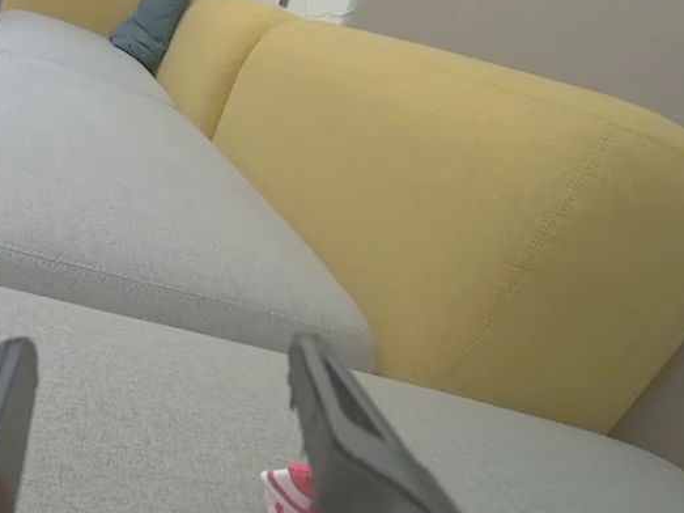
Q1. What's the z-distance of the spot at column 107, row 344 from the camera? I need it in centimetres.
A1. About 40.3 cm.

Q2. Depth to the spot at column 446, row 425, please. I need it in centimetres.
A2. About 53.4 cm.

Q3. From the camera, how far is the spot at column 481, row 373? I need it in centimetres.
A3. About 79.6 cm.

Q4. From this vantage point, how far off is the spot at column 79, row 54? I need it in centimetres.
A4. About 172.2 cm.

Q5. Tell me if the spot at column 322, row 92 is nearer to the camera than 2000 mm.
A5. Yes.

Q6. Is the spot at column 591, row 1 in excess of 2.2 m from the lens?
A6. No.

